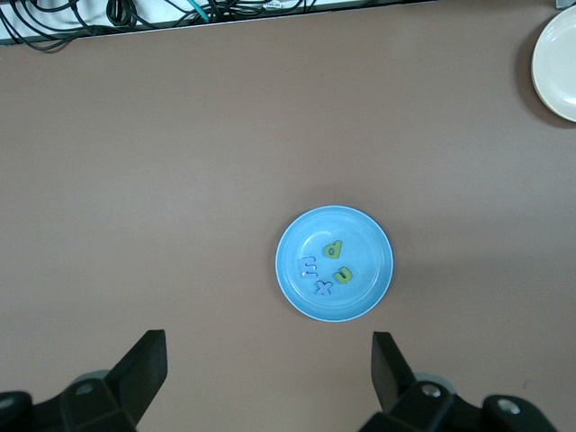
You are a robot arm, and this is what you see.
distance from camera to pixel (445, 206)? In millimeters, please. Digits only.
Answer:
614
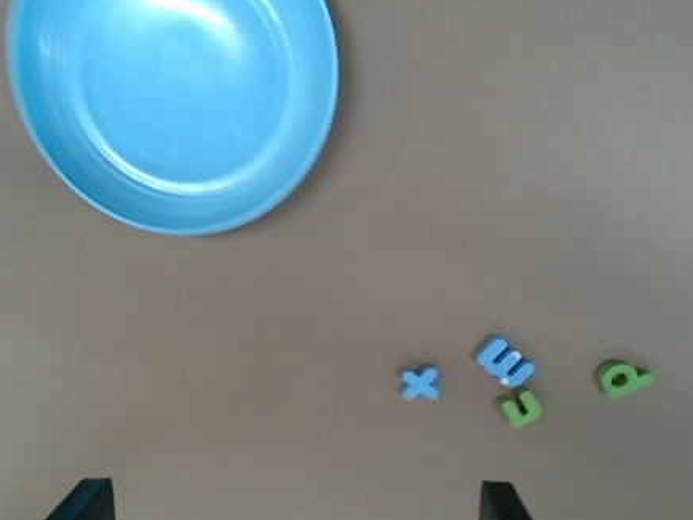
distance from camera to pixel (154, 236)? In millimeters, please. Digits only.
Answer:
425
